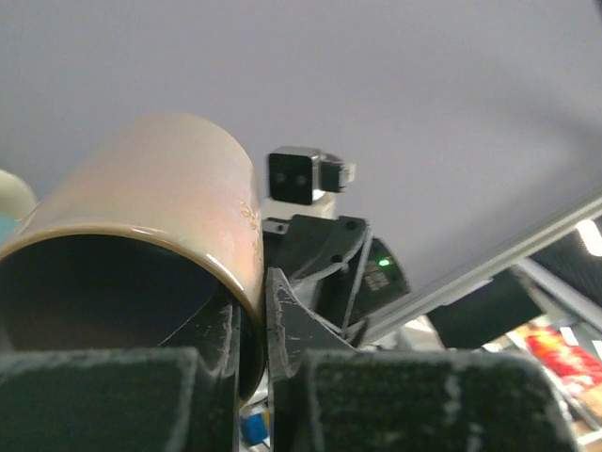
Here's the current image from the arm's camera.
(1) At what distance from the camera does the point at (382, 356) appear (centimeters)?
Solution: about 3.4 cm
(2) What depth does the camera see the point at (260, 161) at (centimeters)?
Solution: about 68.0 cm
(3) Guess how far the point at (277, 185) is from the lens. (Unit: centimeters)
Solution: about 32.7 cm
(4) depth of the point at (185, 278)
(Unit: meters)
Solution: about 0.178 m
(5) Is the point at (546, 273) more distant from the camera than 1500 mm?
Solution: yes
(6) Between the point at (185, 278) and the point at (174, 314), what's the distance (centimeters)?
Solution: about 1.8 cm
